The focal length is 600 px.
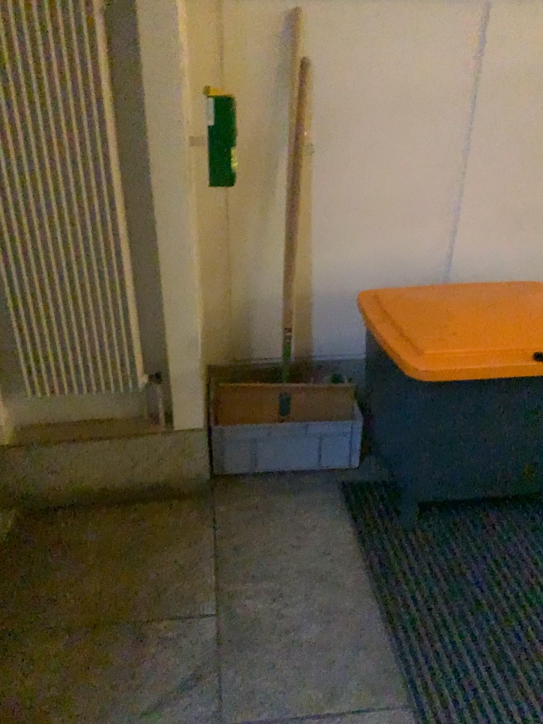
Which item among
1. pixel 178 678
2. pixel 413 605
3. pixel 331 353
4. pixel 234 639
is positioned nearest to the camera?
pixel 178 678

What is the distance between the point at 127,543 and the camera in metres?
2.02

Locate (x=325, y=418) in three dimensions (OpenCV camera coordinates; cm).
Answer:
(21, 25, 232)

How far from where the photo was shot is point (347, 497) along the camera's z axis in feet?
7.36

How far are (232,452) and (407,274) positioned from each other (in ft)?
3.32

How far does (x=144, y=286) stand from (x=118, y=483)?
755mm

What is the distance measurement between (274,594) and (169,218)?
3.89 feet

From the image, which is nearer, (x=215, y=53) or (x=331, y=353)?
(x=215, y=53)

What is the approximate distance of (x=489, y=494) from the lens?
2135 millimetres

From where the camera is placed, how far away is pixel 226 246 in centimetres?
237

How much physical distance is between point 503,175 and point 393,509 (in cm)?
134

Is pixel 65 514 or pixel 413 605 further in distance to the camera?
pixel 65 514

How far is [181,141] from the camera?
5.85ft

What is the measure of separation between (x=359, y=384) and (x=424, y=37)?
1243 millimetres

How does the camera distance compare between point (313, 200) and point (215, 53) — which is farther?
point (313, 200)

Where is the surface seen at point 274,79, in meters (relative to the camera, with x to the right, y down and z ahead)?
(0.01, -0.94, 2.06)

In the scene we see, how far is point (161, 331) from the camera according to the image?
6.60 ft

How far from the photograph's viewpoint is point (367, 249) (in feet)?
7.89

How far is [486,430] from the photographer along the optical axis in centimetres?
192

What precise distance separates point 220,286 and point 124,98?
880 mm

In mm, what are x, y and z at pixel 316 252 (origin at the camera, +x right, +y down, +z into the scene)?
(184, -407, 2385)

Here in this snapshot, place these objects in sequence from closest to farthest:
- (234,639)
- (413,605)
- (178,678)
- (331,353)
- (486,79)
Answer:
(178,678) → (234,639) → (413,605) → (486,79) → (331,353)

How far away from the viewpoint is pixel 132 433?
216cm
